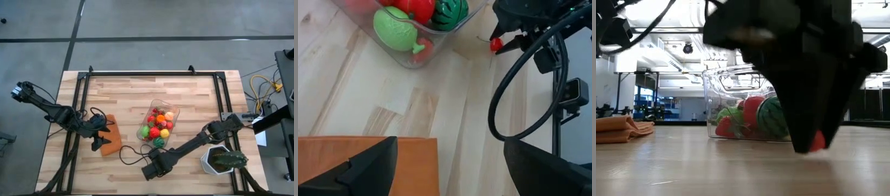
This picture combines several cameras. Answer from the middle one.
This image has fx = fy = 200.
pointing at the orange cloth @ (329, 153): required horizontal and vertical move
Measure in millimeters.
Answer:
left: 132, down: 69
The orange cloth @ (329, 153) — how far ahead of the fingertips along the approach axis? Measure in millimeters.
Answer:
98
